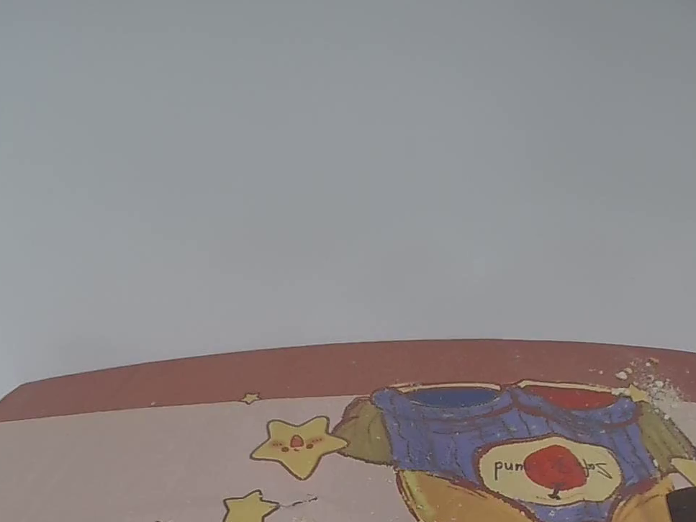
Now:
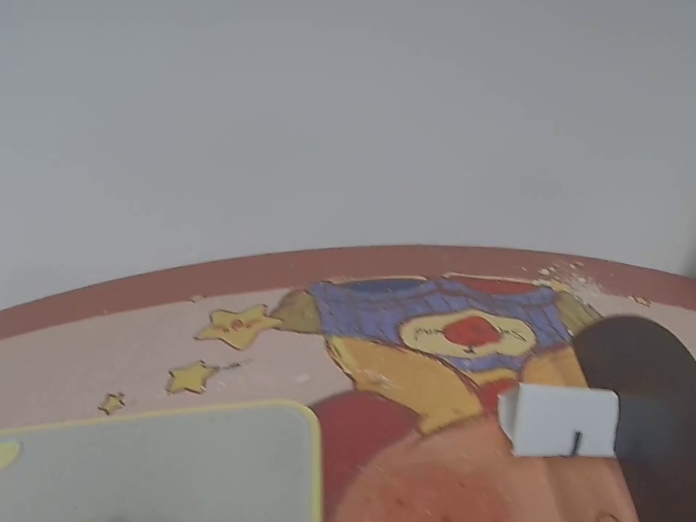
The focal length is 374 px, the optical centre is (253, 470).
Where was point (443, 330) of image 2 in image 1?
[524, 465]
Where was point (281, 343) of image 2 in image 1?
[347, 474]
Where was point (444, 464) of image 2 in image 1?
out of view
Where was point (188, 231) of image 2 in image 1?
[242, 317]
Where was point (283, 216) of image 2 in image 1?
[344, 306]
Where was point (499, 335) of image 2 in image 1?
[585, 472]
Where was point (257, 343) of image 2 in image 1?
[320, 471]
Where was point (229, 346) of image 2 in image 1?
[290, 473]
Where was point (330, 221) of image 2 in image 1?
[394, 313]
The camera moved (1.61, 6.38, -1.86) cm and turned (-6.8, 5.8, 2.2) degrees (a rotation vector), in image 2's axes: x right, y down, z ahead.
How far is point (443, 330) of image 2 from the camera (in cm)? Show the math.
Match in image 1: (524, 465)
Lens distortion: too large to triangulate
Depth by eye ≈ 23.6 cm
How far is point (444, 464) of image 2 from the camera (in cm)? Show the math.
Match in image 1: out of view, so can't triangulate
Depth by eye ≈ 16.9 cm
